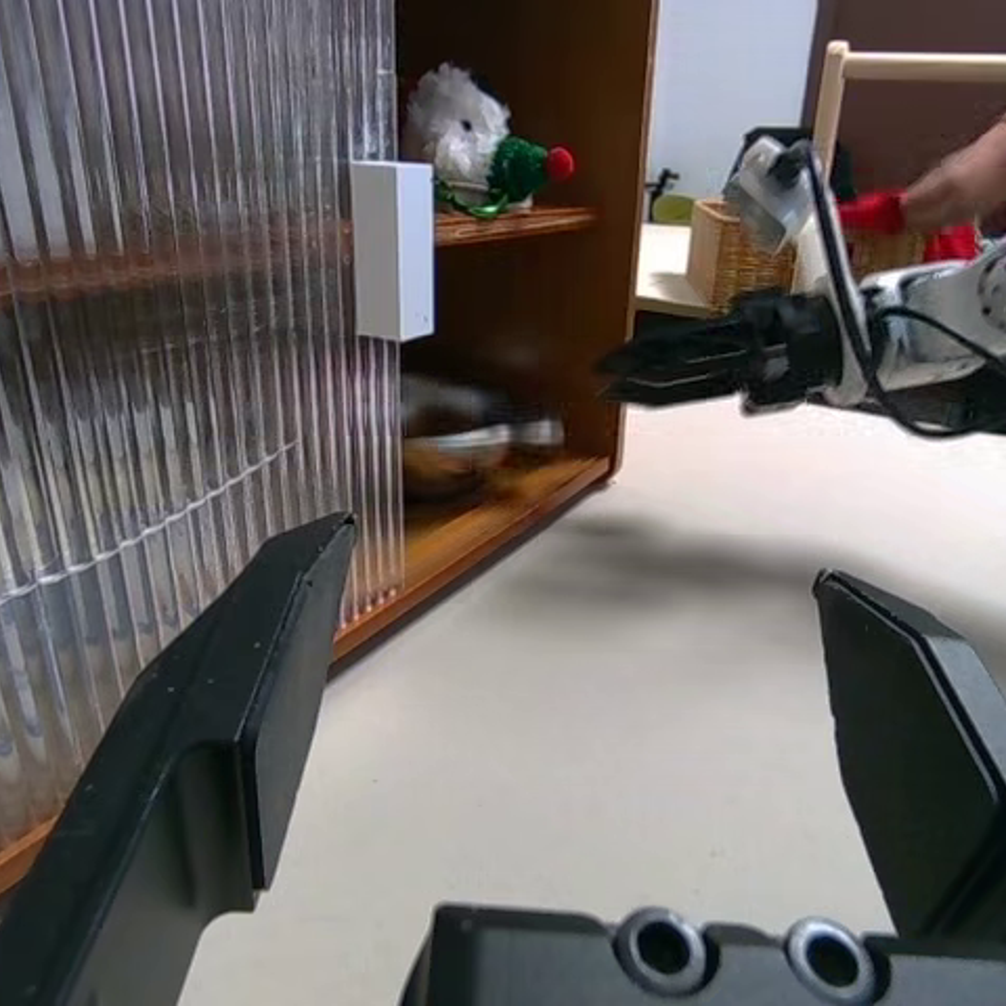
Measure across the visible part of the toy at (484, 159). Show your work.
True span ≈ 6.8 cm
Opposite edges: (409, 101), (530, 196)
Span in pixels = √((530 - 409)² + (196 - 101)²) = 154 px
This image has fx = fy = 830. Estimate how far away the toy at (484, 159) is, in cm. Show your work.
Depth = focal length · true span / span in pixels = 830 · 6.8 / 154 = 36.6 cm
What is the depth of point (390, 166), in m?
0.27
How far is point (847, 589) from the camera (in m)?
0.10
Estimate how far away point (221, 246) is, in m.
0.24
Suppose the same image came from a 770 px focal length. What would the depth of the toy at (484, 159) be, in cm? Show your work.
Depth = focal length · true span / span in pixels = 770 · 6.8 / 154 = 34.0 cm
